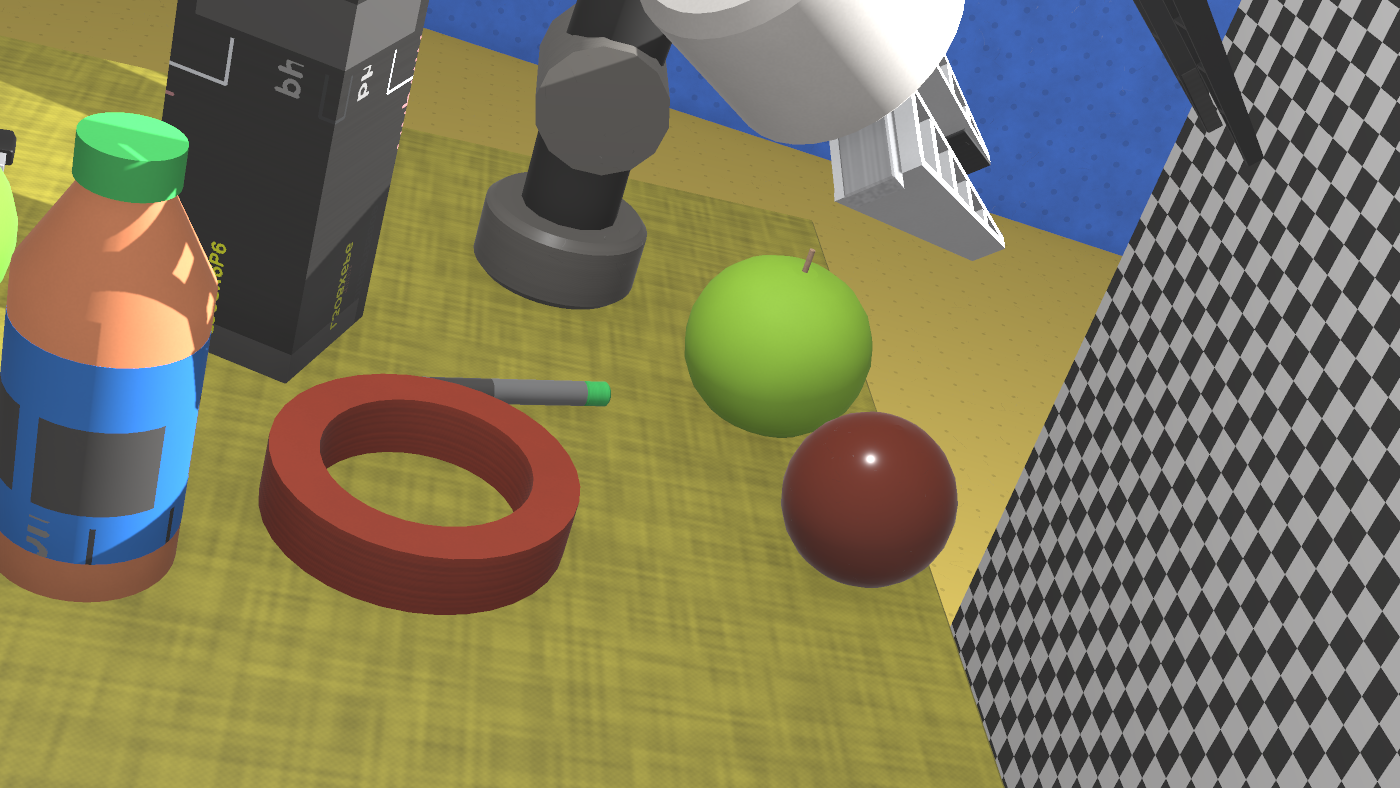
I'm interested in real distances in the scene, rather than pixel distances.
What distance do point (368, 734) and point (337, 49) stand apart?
23.7cm

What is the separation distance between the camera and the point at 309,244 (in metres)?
0.61

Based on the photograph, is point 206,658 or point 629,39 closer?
point 206,658

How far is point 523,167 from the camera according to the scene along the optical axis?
2.881 ft

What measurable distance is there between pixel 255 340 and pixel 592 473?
140 millimetres

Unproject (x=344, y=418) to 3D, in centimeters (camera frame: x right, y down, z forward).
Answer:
(-12.8, 0.9, 59.7)

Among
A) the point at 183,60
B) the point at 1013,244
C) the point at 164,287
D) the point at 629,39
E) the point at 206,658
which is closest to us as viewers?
the point at 164,287

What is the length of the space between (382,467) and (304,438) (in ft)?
0.15

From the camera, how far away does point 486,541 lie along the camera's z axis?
55.3 cm

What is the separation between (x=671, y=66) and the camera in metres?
2.96

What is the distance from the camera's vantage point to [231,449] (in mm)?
597

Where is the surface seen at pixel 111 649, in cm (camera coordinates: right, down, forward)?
(-17.7, 7.7, 49.6)

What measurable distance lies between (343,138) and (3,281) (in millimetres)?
158

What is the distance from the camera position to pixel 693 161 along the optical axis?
2.82 m

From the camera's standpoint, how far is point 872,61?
0.39 m

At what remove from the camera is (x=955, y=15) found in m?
0.40

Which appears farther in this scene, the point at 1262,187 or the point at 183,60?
the point at 1262,187
